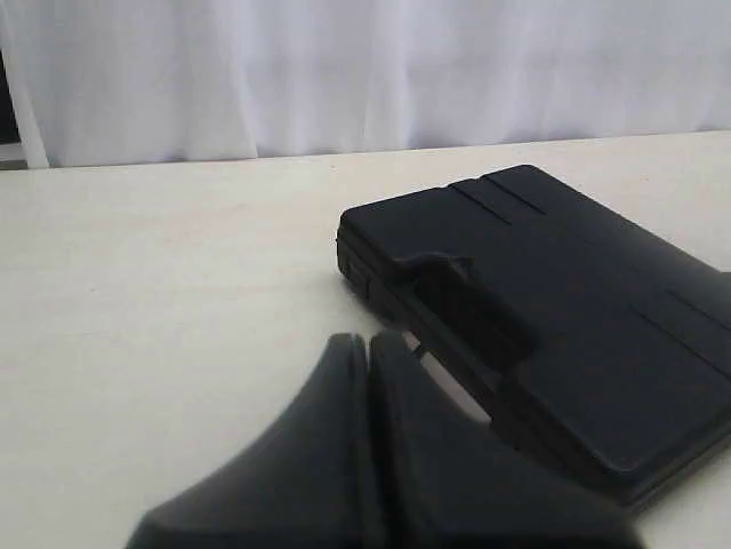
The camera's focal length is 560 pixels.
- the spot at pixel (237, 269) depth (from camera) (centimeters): 47.8
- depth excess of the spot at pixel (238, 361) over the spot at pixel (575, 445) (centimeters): 11.5
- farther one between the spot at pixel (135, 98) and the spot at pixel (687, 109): spot at pixel (687, 109)
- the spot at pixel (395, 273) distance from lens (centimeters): 38.5
